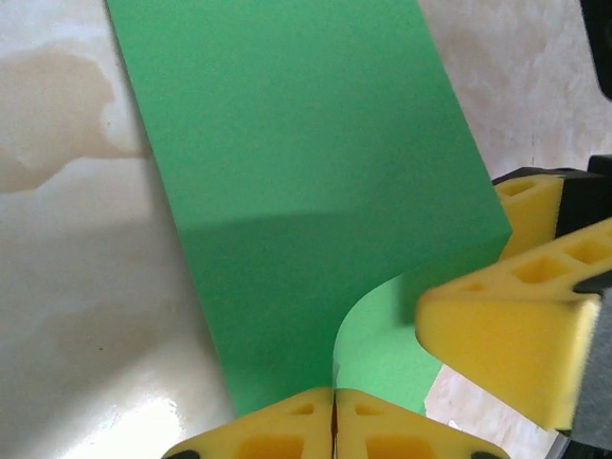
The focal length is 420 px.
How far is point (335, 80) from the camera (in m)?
0.116
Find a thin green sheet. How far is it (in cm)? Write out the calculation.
Position in the image: (297, 180)
Endpoints: (171, 208), (462, 113)
Size in the image = √((462 - 171)² + (208 - 113)²) = 306 px
Real size ≈ 8.5 cm
Depth = focal length × real size / size in the image = 420 × 8.5 / 306 = 11.7 cm
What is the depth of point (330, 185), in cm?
11.4
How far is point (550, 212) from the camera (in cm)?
13.4
